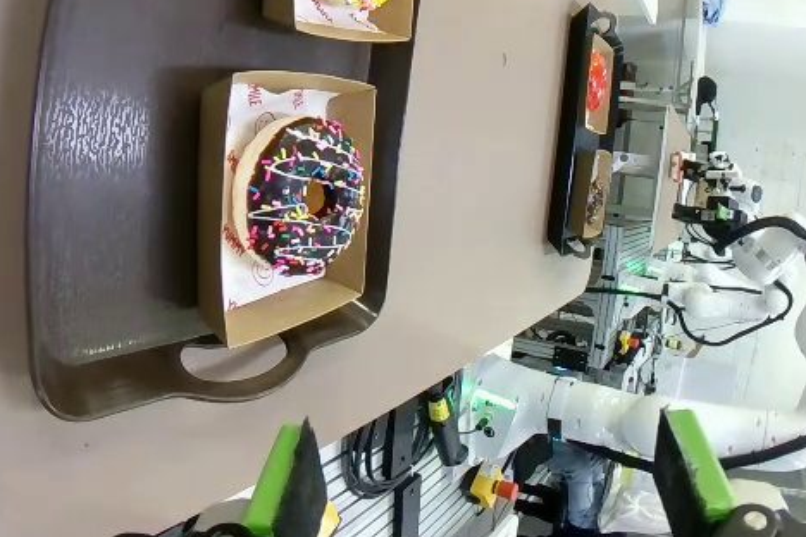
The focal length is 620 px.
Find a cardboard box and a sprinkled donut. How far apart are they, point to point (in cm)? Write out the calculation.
Cardboard box: pixel (269, 315), depth ≈ 34.9 cm
Sprinkled donut: pixel (300, 190), depth ≈ 34.0 cm
Difference in the image plane ≈ 7.6 cm
Depth difference = 34.9 − 34.0 = 0.9 cm
Total distance = √(difference in the image plane² + depth difference²) = √(7.6² + 0.9²) = 7.7 cm
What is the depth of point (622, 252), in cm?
291.0
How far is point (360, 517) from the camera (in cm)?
80.9
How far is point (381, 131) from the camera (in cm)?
45.1
